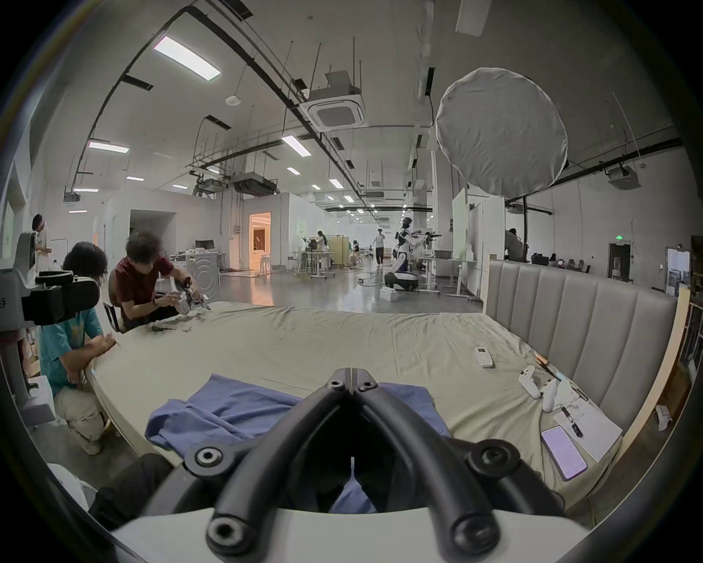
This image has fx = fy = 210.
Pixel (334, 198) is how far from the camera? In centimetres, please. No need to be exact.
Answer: 768 centimetres
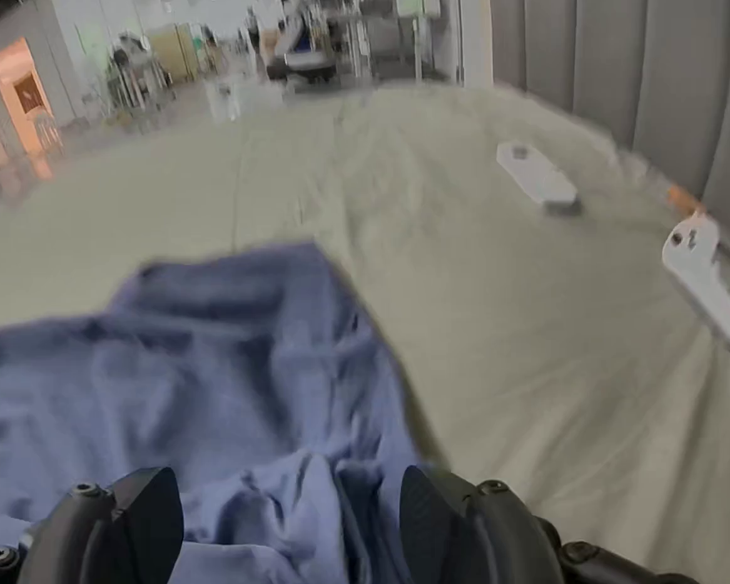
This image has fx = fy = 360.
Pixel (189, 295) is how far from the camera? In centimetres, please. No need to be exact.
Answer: 23 centimetres
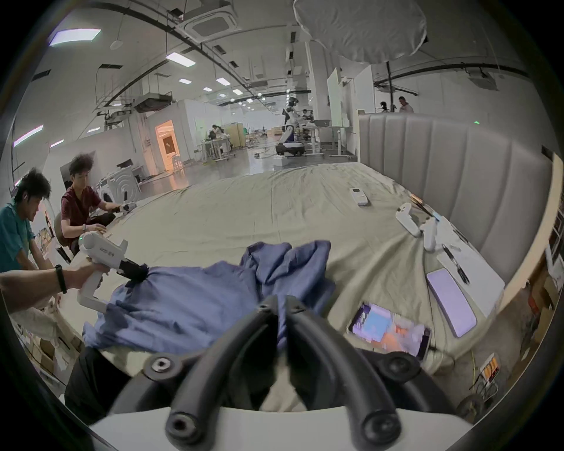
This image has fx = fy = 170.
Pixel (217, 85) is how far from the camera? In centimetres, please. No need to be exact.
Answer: 513 centimetres
